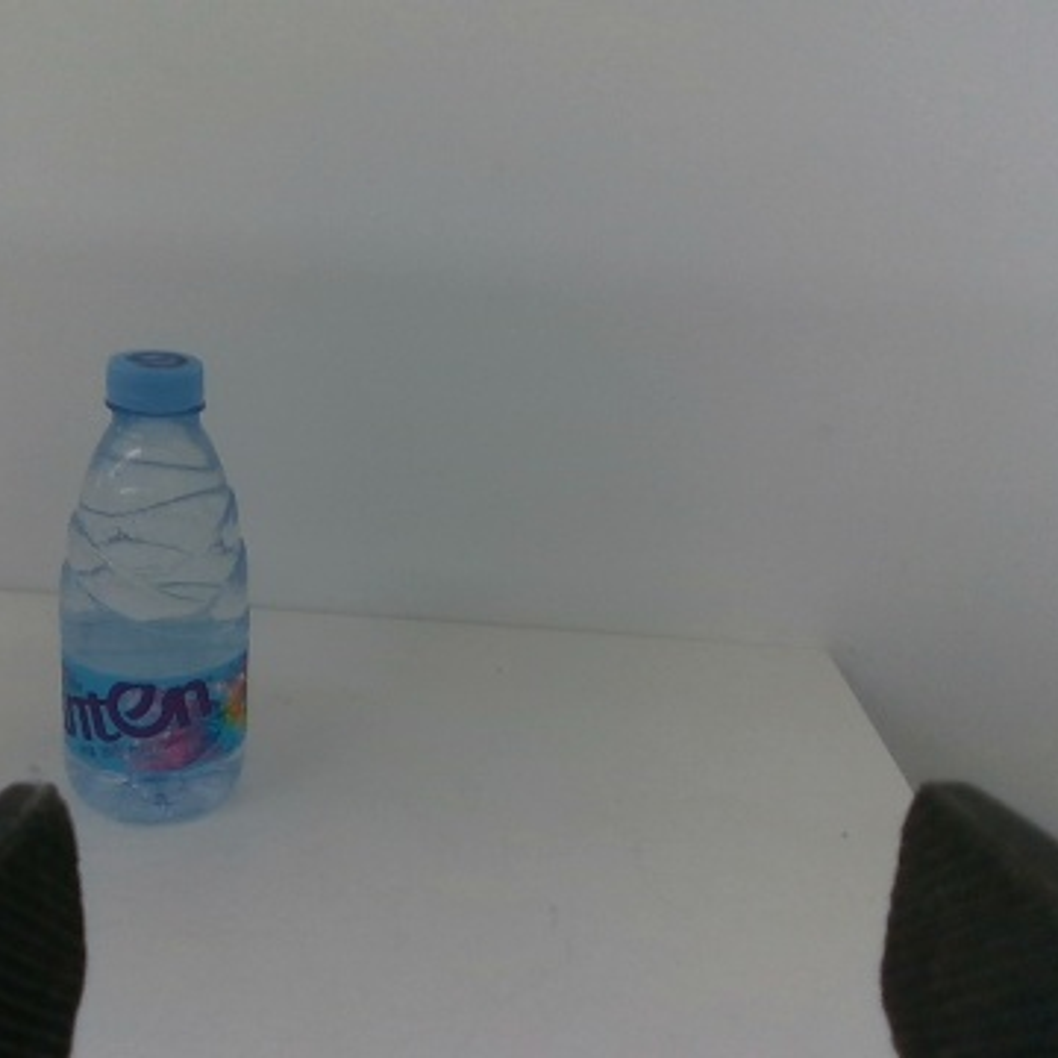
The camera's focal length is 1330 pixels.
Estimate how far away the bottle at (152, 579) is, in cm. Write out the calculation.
Actual size ≈ 16.4 cm
Opposite edges: (144, 354), (162, 821)
Size in the image = √((162 − 144)² + (821 − 354)²) = 467 px
Distance from the camera = focal length × actual size / size in the image = 1330 × 16.4 / 467 = 46.7 cm
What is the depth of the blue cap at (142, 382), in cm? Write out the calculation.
Actual size ≈ 3.1 cm
Opposite edges: (107, 382), (201, 382)
Size in the image = 201 − 107 = 94 px
Distance from the camera = focal length × actual size / size in the image = 1330 × 3.1 / 94 = 43.9 cm
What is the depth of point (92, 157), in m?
0.59
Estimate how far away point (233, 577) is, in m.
0.46
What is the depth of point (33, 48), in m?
0.57
